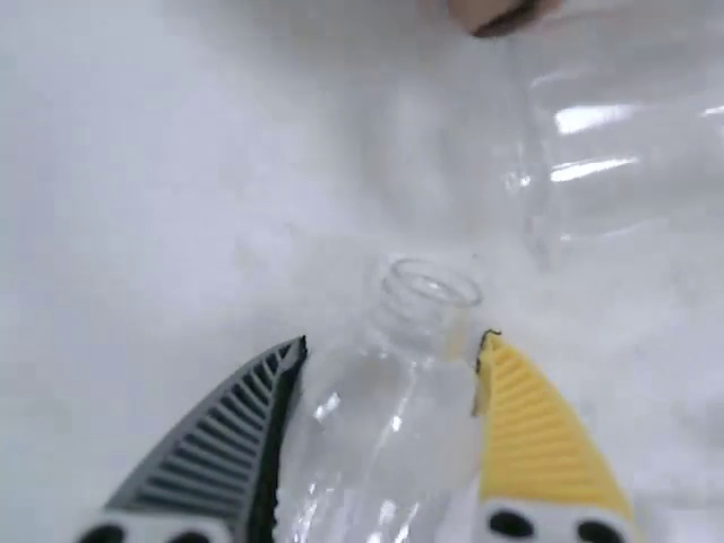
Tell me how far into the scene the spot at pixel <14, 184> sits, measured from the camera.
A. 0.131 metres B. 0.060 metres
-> A.
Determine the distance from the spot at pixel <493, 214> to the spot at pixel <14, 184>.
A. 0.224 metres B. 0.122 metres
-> B.
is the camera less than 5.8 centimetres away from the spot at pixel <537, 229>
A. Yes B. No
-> B.
